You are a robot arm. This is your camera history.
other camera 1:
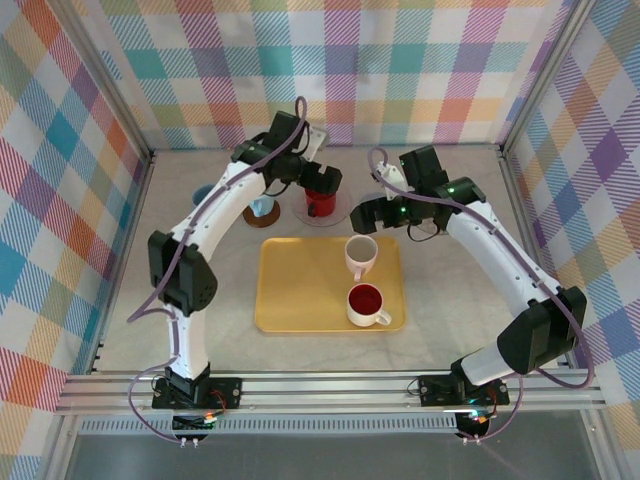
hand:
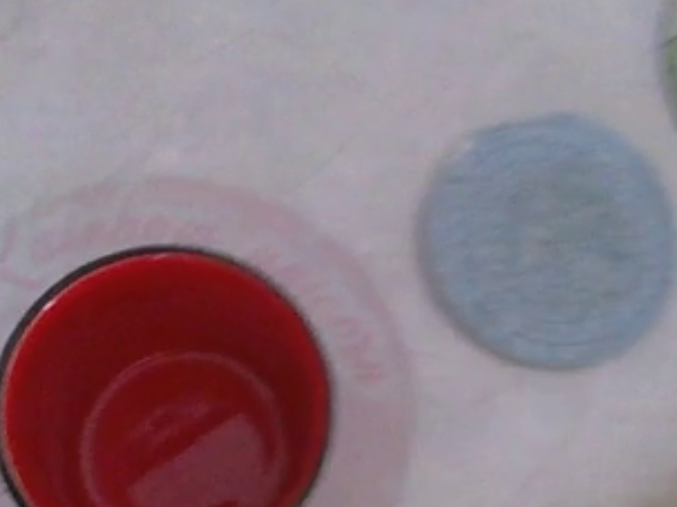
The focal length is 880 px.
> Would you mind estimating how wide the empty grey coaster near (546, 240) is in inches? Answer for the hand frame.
Approximately 4.2 in.
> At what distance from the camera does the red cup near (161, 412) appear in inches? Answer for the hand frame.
The camera is 12.1 in from the red cup near (161, 412).
